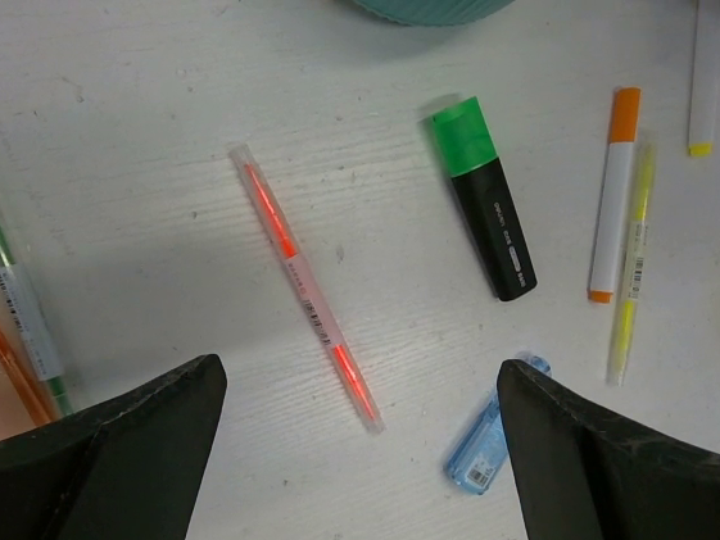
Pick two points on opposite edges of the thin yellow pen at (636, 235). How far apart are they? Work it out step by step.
True size ≈ 15.1 cm
Endpoints: (615, 385), (651, 140)
Apparent size = √((651 - 615)² + (385 - 140)²) = 248 px
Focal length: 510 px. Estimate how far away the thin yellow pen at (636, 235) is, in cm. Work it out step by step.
Distance from the camera = focal length × true size / apparent size = 510 × 15.1 / 248 = 31.1 cm
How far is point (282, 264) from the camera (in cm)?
24.0
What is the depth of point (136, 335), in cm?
22.4
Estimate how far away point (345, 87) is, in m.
0.239
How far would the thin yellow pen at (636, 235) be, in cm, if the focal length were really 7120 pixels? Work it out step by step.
Distance from the camera = focal length × true size / apparent size = 7120 × 15.1 / 248 = 433.5 cm
